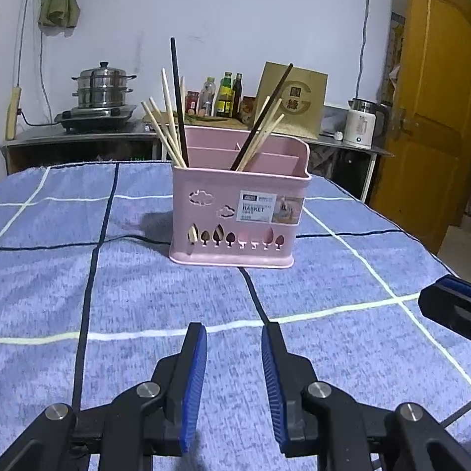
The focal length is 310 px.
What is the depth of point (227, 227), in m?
0.33
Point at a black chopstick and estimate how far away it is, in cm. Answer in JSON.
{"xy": [249, 139], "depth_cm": 31.5}
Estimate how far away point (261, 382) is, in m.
0.21
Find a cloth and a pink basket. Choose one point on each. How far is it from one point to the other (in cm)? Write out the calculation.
Cloth: at (37, 237), depth ≈ 34.0 cm
Pink basket: at (241, 217), depth ≈ 32.4 cm
Gap in the image plane ≈ 26.8 cm
Depth gap = 34.0 - 32.4 = 1.6 cm
Total distance = sqrt(gap in the image plane^2 + depth gap^2) = sqrt(26.8^2 + 1.6^2) = 26.8 cm
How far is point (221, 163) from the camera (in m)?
0.33
